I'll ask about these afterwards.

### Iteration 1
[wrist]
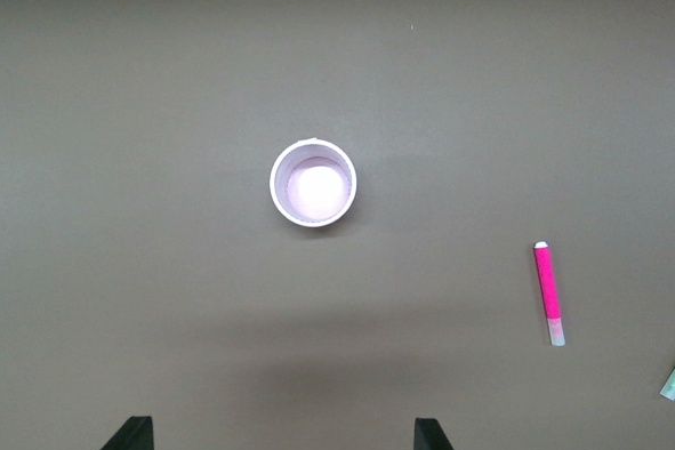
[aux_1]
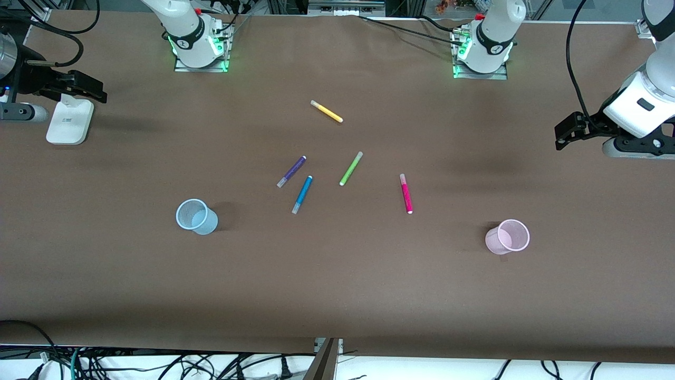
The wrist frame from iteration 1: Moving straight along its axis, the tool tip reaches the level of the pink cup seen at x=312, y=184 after 39 cm.

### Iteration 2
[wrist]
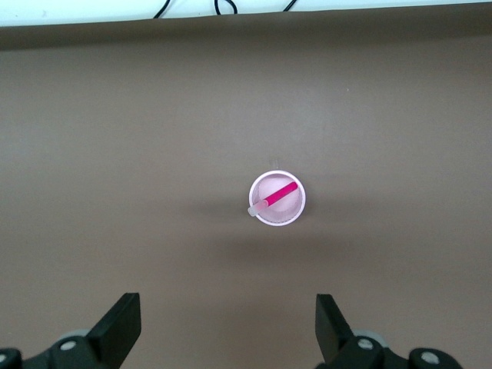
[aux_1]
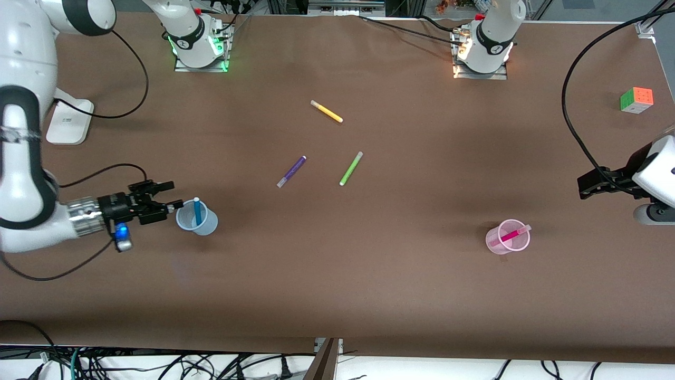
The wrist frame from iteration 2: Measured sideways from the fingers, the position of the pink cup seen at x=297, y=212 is 9 cm right.
